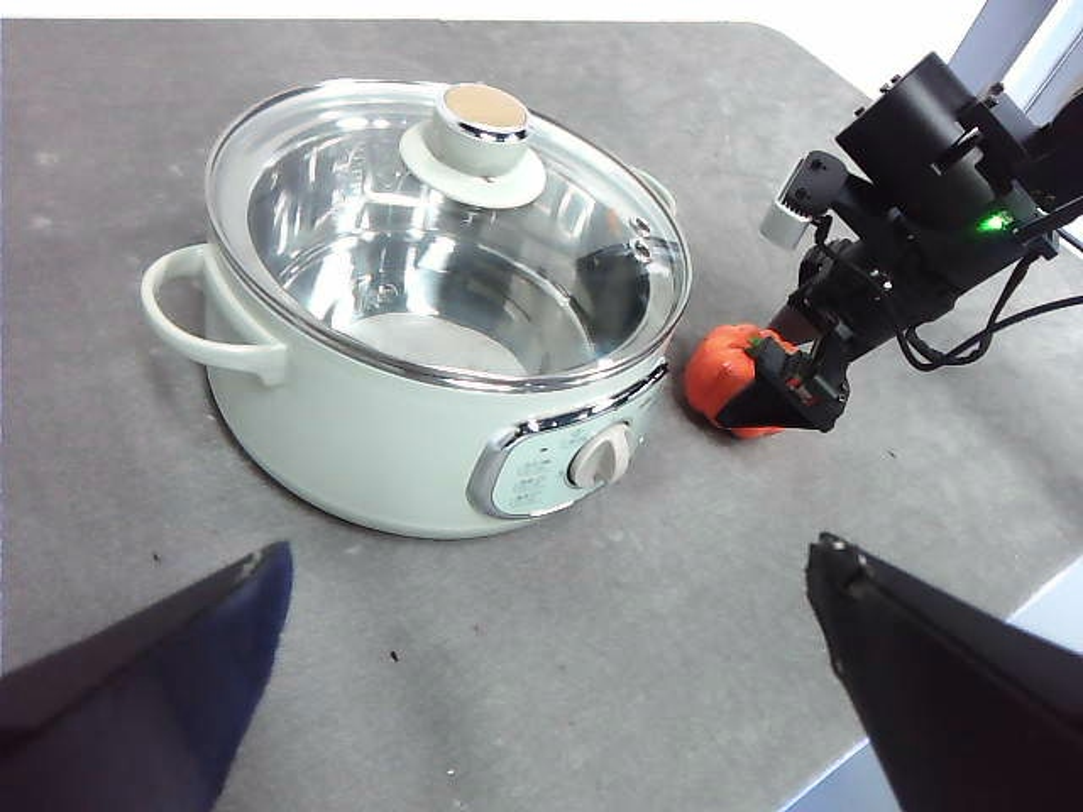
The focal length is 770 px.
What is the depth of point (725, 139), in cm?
86.0
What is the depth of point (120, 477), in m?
0.396
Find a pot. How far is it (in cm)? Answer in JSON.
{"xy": [445, 286], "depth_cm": 51.9}
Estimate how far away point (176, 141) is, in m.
0.591
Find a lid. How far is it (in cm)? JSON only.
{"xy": [412, 278], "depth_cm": 51.2}
